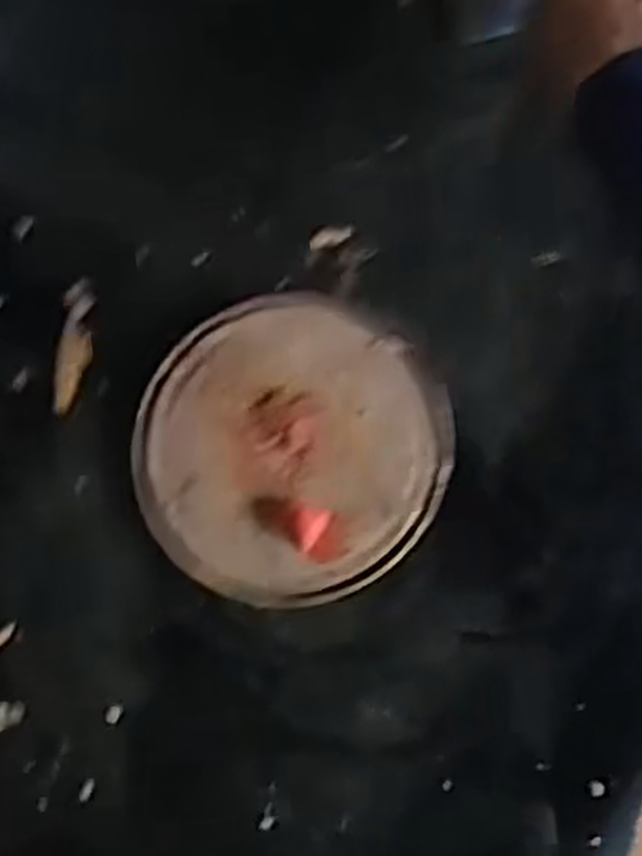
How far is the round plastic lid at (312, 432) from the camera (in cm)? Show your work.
Opposite edges: (130, 451), (456, 451)
True size ≈ 16.3 cm
Size in pixels = 456 - 130 = 326 px
Focal length ≈ 1030 px
Distance from the camera = focal length × true size / size in pixels = 1030 × 16.3 / 326 = 51.5 cm
